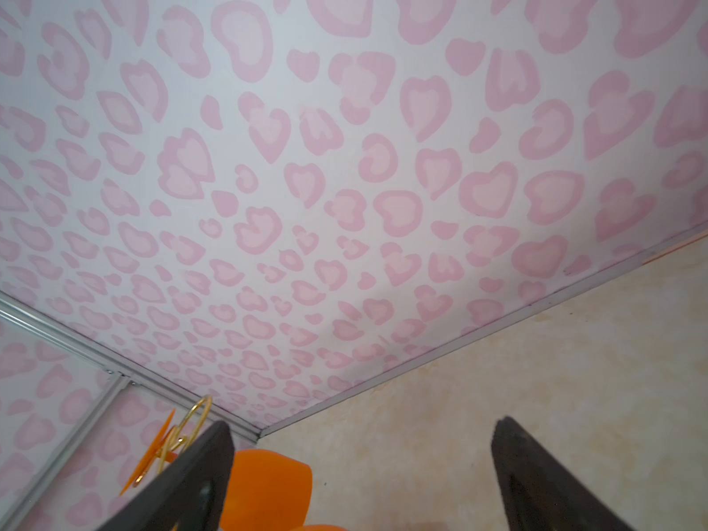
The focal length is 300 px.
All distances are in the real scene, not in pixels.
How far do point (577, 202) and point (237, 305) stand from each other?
1.926ft

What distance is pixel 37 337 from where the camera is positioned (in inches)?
27.73

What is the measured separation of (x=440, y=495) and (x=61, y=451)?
0.78 metres

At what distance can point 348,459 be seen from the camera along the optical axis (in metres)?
0.55

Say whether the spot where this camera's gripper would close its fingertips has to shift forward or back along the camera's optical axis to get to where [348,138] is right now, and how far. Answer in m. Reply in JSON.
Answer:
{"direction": "forward", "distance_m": 0.284}

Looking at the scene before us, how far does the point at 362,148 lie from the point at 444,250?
7.35 inches

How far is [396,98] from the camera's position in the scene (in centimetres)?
34.3

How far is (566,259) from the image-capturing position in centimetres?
42.3

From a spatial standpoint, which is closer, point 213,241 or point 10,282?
point 213,241

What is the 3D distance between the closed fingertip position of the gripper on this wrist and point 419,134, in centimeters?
34.2

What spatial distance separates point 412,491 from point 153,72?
628 mm

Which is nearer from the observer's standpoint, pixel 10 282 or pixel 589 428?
pixel 589 428

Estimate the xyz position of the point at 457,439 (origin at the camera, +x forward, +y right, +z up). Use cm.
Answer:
(42.0, 14.8, -23.3)

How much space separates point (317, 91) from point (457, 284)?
0.33 meters

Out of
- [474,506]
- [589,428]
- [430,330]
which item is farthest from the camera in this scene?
[430,330]

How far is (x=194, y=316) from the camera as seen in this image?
64.3 centimetres

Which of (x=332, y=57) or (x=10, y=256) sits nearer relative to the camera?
(x=332, y=57)

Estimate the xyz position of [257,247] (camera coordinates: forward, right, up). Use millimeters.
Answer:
(507, -163, 28)

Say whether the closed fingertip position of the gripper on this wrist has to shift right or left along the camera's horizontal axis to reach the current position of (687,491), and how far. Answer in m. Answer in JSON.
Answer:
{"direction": "right", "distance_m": 0.281}

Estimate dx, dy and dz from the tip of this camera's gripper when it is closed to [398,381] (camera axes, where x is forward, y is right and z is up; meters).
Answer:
(0.482, 0.085, -0.160)

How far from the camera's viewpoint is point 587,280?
1.379 ft

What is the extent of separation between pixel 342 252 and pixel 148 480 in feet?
1.84

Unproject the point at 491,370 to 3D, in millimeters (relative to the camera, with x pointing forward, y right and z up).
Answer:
(442, 207, -148)

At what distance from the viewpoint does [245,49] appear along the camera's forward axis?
342mm

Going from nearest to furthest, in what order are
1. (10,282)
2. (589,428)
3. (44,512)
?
(589,428) → (44,512) → (10,282)

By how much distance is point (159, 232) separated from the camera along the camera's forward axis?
1.721 ft

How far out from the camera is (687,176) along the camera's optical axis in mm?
337
